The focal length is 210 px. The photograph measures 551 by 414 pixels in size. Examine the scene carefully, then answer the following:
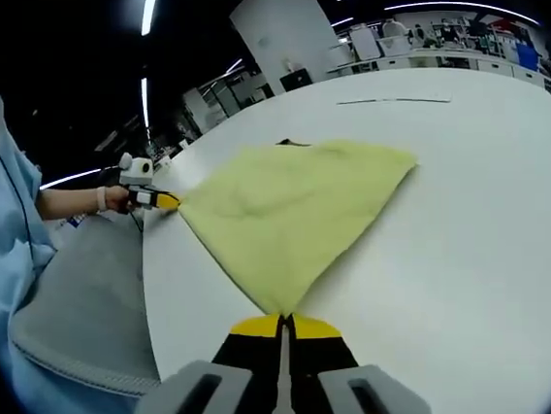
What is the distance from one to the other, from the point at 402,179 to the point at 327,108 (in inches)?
15.20

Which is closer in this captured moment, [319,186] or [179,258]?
[319,186]

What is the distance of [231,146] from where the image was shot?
606 mm

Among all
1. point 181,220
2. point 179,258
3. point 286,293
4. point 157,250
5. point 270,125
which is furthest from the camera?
point 270,125

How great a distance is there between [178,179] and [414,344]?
71.3 centimetres

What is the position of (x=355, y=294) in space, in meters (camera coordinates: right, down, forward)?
(0.049, 0.053, 0.110)

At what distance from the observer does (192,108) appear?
4.862 meters

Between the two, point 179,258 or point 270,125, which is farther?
point 270,125

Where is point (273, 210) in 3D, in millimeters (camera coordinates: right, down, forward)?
(-2, 4, 210)

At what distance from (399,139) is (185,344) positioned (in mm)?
323

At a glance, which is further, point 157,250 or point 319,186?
point 157,250

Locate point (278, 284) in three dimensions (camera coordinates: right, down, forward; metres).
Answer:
(0.002, 0.054, 0.137)

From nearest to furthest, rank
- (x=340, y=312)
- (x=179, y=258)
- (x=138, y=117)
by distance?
(x=340, y=312)
(x=179, y=258)
(x=138, y=117)

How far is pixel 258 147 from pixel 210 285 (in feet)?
1.017

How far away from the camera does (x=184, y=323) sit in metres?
0.150

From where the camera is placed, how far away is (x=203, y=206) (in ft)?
1.033

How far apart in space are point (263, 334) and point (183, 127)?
19.399ft

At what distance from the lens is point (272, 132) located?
500 millimetres

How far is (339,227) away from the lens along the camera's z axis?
0.150m

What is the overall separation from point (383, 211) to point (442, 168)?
0.282 ft

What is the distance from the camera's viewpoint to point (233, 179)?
334 millimetres

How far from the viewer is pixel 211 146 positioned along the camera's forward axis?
81.6 centimetres

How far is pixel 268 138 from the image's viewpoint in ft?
1.550
